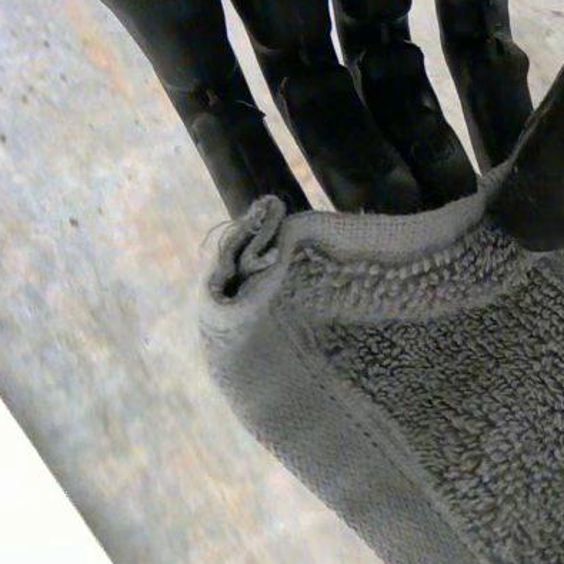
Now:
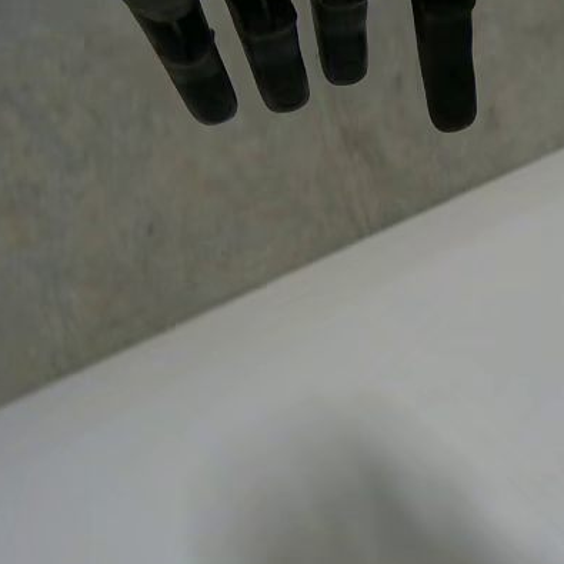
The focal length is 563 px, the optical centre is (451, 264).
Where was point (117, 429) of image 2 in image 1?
out of view
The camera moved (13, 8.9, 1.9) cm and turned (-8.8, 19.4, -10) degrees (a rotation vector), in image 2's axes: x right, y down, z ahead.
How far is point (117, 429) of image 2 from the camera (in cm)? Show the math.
Match in image 1: out of view, so can't triangulate
Depth ≈ 41.8 cm
